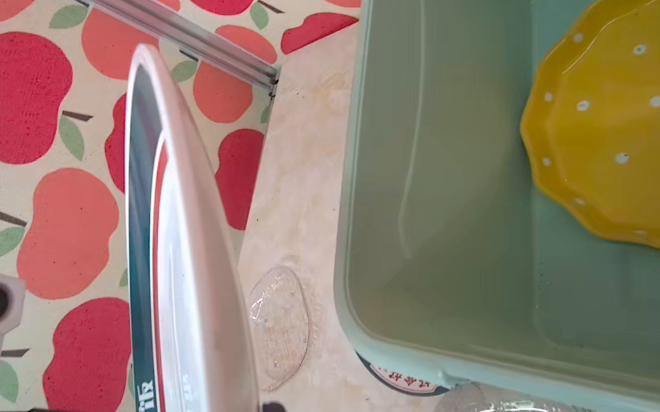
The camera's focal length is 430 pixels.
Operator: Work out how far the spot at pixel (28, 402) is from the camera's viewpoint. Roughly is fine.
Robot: Roughly 557 mm.
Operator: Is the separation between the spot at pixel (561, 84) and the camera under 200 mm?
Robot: no
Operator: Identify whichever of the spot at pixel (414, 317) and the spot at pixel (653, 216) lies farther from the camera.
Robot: I'd go with the spot at pixel (653, 216).
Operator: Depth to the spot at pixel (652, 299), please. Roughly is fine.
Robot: The depth is 329 mm.
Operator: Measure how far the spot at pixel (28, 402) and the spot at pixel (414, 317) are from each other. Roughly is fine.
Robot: Estimated: 598 mm.
